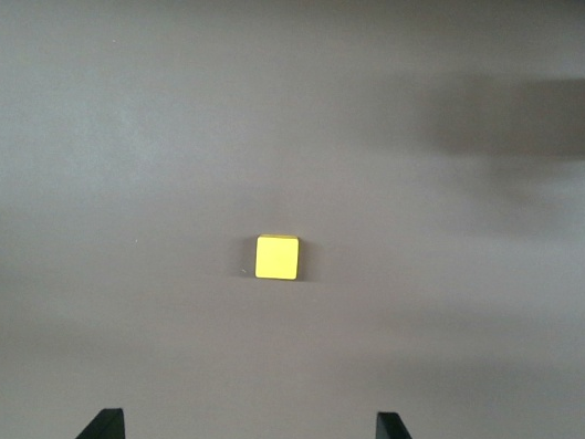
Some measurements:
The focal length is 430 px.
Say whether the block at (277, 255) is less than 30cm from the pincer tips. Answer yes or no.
No
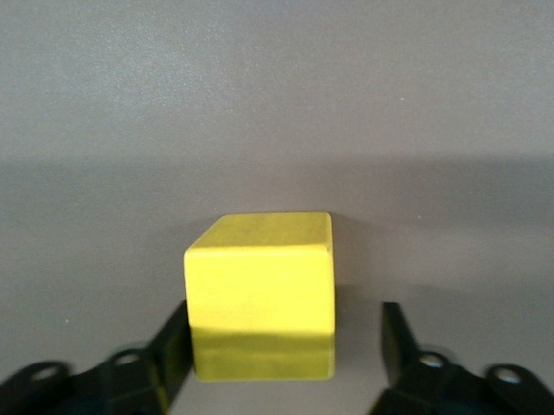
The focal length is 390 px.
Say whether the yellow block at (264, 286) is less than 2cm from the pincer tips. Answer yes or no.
No
